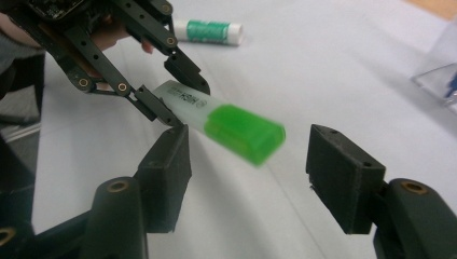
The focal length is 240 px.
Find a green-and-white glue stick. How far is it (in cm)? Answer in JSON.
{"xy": [251, 135], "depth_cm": 11.7}
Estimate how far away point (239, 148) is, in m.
0.12
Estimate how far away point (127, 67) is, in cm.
30.3
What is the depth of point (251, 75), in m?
0.27
